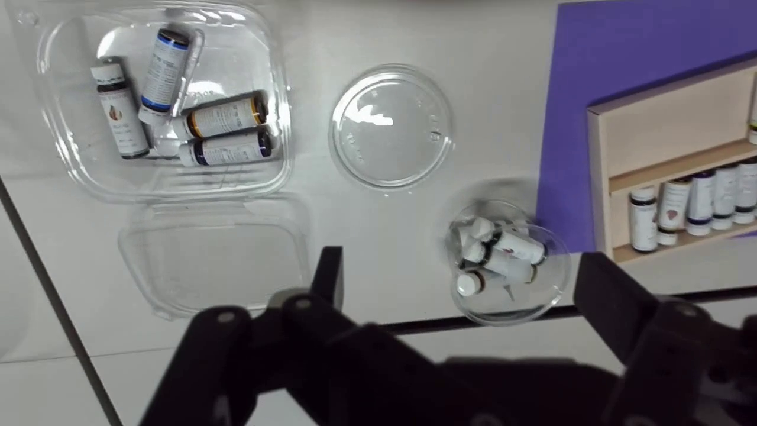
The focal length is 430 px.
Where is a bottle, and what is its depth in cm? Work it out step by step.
Location: (116, 99)
Opposite edges: (106, 115), (134, 105)
Apparent size = √((134 - 106)² + (115 - 105)²) = 30 px
Real size ≈ 2.4 cm
Depth = focal length · real size / apparent size = 430 · 2.4 / 30 = 34.4 cm
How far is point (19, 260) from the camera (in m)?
0.440
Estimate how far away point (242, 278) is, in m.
0.472
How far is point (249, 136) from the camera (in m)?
0.386
